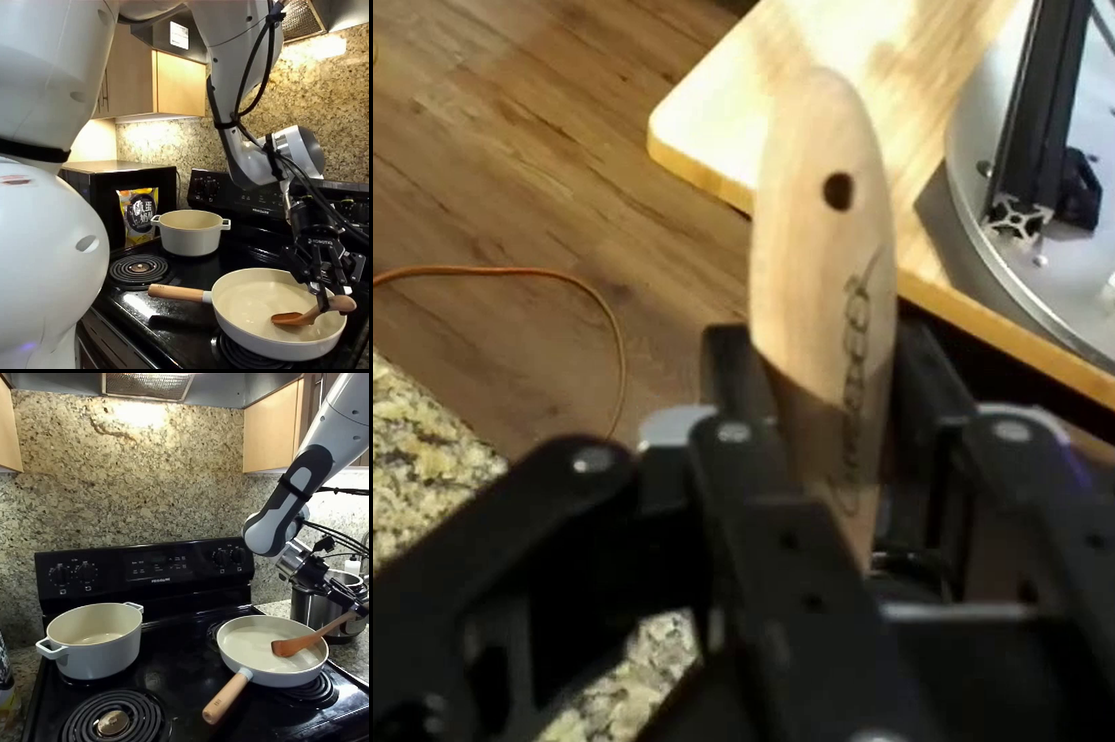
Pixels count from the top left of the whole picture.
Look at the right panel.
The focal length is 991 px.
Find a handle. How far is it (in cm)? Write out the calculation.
Pixel: (820, 221)
Opposite edges: (748, 308), (897, 315)
Span in the image = √((897 − 748)² + (315 − 308)²) = 149 px
True span ≈ 2.3 cm
Depth = focal length × true span / span in the image = 991 × 2.3 / 149 = 15.3 cm
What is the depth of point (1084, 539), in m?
0.097
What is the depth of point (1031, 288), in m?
0.432
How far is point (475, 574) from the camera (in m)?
0.099
